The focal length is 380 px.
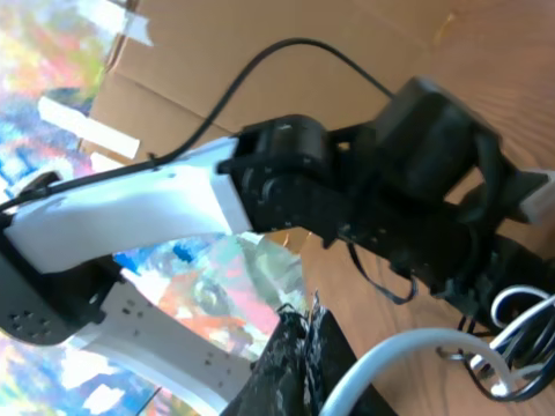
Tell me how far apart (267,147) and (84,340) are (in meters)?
0.239

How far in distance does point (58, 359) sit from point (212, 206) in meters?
1.069

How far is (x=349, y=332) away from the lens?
1.953 ft

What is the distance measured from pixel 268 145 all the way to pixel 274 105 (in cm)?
63.9

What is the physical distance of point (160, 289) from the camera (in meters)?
1.090

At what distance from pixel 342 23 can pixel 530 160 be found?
0.533m

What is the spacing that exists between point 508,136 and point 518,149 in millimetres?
34

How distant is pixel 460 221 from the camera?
0.853 feet

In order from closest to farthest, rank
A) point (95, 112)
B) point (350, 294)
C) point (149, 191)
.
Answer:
point (149, 191) < point (350, 294) < point (95, 112)

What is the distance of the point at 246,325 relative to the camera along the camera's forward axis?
1144mm

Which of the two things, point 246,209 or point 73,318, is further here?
point 73,318

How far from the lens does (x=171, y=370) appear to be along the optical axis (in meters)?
0.377

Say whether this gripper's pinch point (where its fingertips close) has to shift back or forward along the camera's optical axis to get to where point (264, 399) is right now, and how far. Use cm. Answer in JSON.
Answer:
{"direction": "back", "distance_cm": 3.4}

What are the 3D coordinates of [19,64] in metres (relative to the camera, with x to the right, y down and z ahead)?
(-0.557, -0.312, 0.835)

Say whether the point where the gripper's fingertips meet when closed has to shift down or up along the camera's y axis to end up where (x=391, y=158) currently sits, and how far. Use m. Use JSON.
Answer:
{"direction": "up", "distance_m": 0.066}

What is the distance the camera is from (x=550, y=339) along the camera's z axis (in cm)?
23.5

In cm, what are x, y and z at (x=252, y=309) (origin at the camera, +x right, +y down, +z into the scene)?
(-7.2, 30.0, 112.0)

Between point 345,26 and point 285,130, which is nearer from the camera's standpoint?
point 285,130

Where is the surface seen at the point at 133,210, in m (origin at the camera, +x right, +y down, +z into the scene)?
(-0.098, 0.002, 0.262)

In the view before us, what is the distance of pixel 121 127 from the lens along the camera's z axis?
882mm

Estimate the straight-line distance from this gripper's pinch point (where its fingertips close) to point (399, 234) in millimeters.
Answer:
179

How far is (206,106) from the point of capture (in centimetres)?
85.8

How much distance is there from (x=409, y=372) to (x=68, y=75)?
34.68 inches

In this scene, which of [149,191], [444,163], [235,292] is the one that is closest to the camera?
[444,163]

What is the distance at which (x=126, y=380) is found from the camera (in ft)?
3.573

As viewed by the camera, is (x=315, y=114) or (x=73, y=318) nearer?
(x=73, y=318)

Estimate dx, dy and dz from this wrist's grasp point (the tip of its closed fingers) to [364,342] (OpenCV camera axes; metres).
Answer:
(0.124, 0.163, 0.450)
